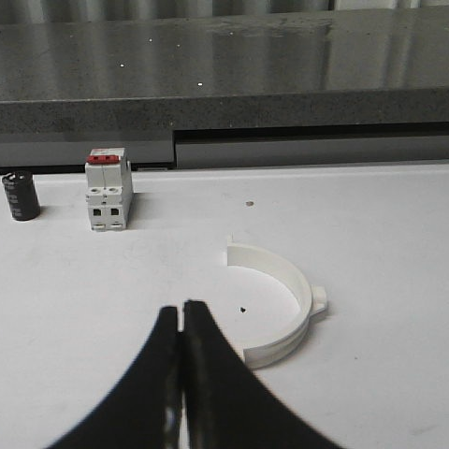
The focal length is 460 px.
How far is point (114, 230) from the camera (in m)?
0.470
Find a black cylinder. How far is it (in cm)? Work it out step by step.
Location: (19, 186)
Endpoints: (15, 171), (28, 219)
Size in pixels = sqrt((28 - 15)^2 + (219 - 171)^2) = 50 px
Real size: about 5.2 cm
Depth = focal length * real size / size in pixels = 460 * 5.2 / 50 = 47.8 cm
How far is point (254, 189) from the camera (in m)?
0.532
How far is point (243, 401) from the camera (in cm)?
7.2
